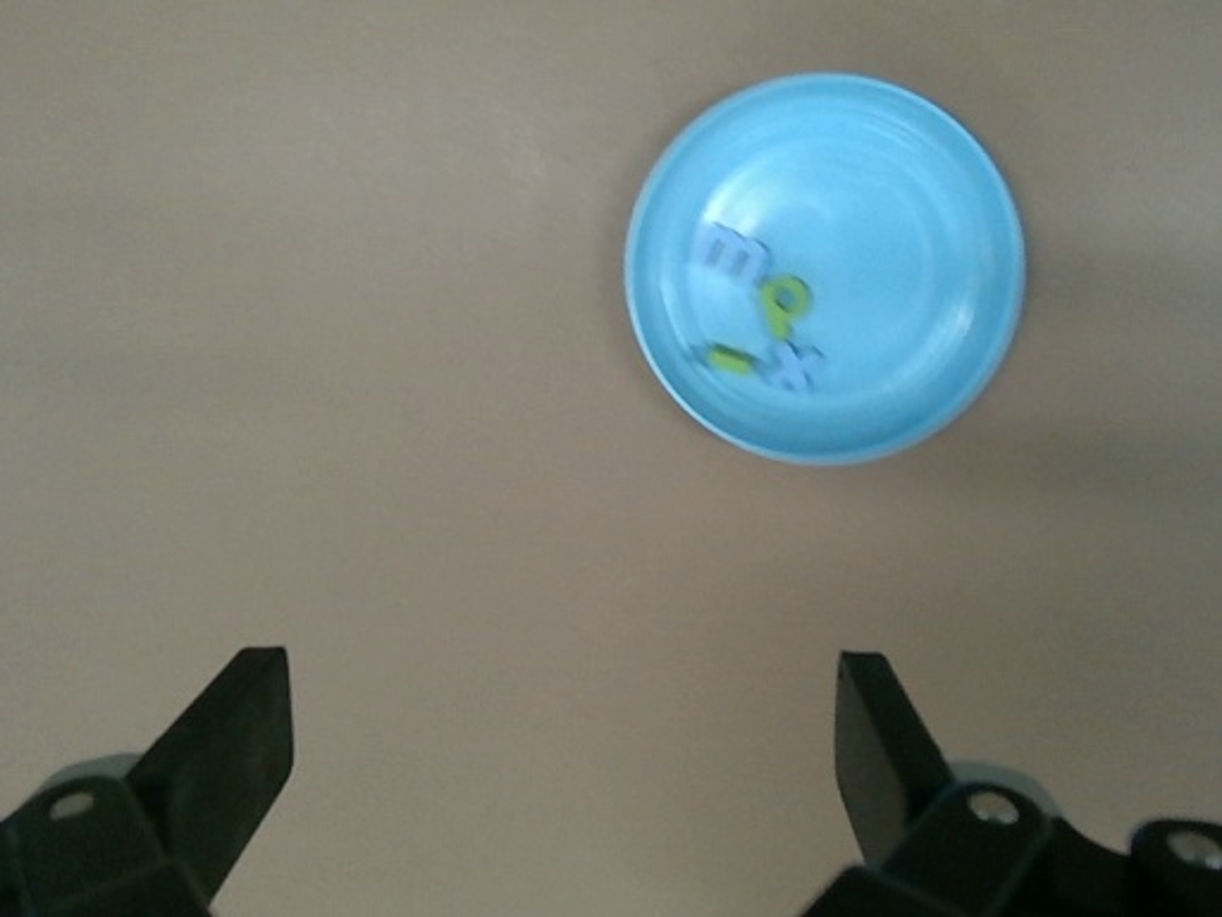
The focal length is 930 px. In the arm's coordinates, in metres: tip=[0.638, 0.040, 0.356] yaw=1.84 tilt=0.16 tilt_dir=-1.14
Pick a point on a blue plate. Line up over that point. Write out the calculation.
Blue plate: pixel (822, 259)
Where the gripper would land: (702, 395)
Error right in the image ~ 0.064 m
Error up in the image ~ 0.073 m
Image right, in the arm's axes = (cos(yaw), sin(yaw)) = (cos(1.84), sin(1.84)) = (-0.266, 0.964)
Image up, in the arm's axes = (-sin(yaw), cos(yaw)) = (-0.964, -0.266)
Move = error right * image right + error up * image up = 0.064 * (-0.266, 0.964) + 0.073 * (-0.964, -0.266) = (-0.087, 0.042) m
Target = tip + move = (0.638, 0.040) + (-0.087, 0.042) = (0.551, 0.082) m
Length of the move = sqrt((-0.087)**2 + 0.042**2) = 0.097 m
Lined up to begin with (within 0.02 m)? 0.097 >= 0.02, so no
